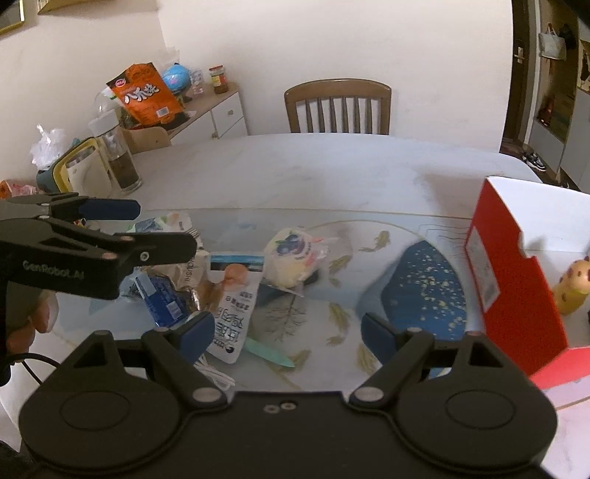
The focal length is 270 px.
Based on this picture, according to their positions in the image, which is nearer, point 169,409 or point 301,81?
point 169,409

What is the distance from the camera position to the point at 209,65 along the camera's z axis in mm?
1056

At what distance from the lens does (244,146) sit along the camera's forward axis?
622 millimetres

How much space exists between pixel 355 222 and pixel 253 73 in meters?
1.08

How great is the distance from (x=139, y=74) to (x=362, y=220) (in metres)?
0.73

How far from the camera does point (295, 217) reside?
401 millimetres

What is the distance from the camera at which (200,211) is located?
45.0cm

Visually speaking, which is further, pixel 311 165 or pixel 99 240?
pixel 311 165

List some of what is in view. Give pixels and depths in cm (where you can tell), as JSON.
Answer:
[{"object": "orange snack bag", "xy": [146, 94], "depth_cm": 64.1}, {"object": "glass-topped table", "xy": [332, 173]}, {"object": "teal strip", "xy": [269, 354], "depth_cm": 25.6}, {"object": "clear wrapper", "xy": [291, 258]}, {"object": "red box", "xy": [513, 265], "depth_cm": 19.0}, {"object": "wooden chair", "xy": [338, 90], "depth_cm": 99.3}]

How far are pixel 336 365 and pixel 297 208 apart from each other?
0.819 ft

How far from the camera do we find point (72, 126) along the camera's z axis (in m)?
0.63

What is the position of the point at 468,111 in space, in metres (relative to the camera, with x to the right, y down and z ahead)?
(0.822, -0.644, 0.938)

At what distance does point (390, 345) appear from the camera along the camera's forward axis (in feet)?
0.31

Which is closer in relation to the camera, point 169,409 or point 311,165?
point 169,409

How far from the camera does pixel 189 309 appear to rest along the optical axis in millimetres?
289

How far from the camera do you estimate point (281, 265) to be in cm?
28.3

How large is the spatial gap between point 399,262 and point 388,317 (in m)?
0.08

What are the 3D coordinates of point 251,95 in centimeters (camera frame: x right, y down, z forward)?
(-18.5, -74.8, 115.0)
